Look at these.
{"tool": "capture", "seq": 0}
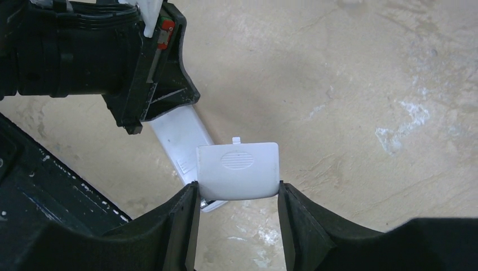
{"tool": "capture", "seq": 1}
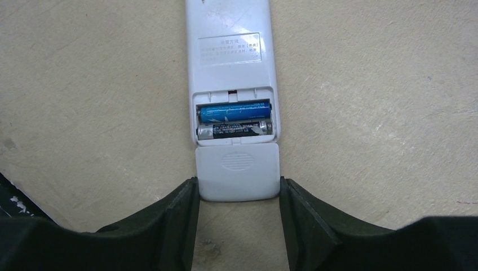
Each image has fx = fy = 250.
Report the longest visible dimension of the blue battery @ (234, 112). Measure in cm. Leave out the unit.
4.3
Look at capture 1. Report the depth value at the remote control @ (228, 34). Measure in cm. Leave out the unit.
15.0
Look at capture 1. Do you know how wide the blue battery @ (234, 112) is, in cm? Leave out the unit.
1.1
